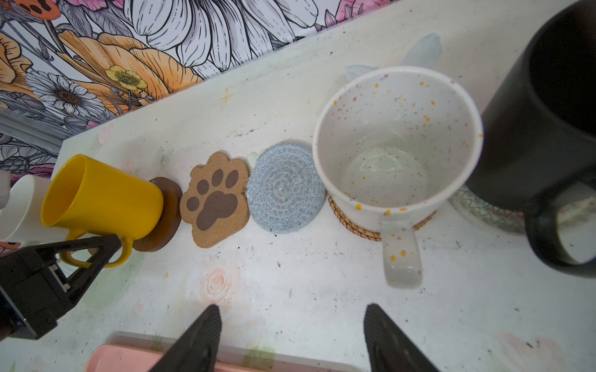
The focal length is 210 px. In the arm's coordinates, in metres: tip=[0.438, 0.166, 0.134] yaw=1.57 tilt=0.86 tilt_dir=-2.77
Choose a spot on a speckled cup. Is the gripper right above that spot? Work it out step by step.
Speckled cup: at (396, 138)
Where the gripper would land: (339, 290)
Offset right in the picture ≈ 0.068 m
Offset up in the picture ≈ 0.124 m
Picture right, in the arm's axes = (cos(yaw), sin(yaw)) = (cos(1.57), sin(1.57)) = (0.001, 1.000)
Picture up, in the arm's axes = (-sin(yaw), cos(yaw)) = (-1.000, 0.001)
Move = offset right * picture right + offset up * picture up = 0.068 * (0.001, 1.000) + 0.124 * (-1.000, 0.001) = (-0.124, 0.068) m
New position = tip + move = (0.438, 0.166) + (-0.124, 0.068) = (0.314, 0.234) m
Length of the move = sqrt((-0.124)^2 + 0.068^2) = 0.141 m
Lined up (within 0.02 m)? 0.141 >= 0.02, so no
